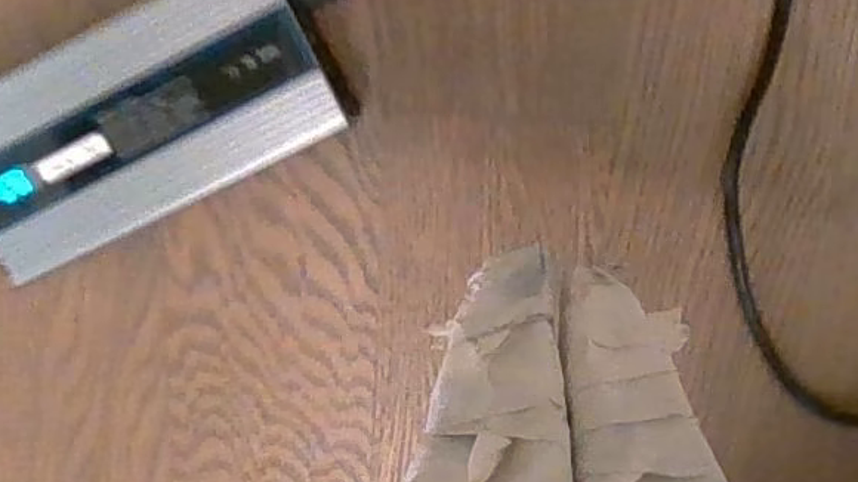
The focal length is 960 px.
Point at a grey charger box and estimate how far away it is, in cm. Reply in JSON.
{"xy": [187, 92], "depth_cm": 51.6}
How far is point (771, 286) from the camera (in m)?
0.602
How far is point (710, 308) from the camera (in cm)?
60.5
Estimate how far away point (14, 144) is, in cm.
52.6
